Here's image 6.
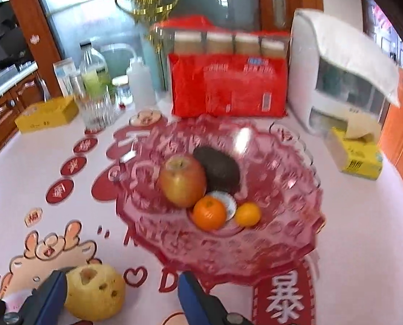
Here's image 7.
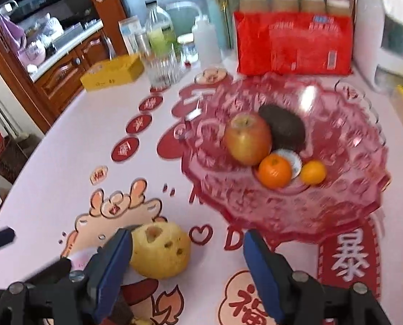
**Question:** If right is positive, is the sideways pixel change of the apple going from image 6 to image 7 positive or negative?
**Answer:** positive

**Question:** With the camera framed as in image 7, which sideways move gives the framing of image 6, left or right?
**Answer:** right

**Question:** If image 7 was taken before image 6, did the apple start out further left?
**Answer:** no

